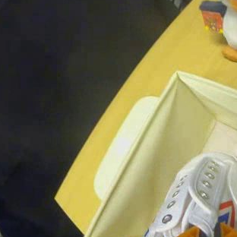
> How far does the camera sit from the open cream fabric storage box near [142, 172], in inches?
Approx. 11.5 in.
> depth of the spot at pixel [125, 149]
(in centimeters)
Approx. 49.8 cm.
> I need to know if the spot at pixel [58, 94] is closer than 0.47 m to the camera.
No.
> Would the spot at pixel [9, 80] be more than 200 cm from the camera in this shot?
No.
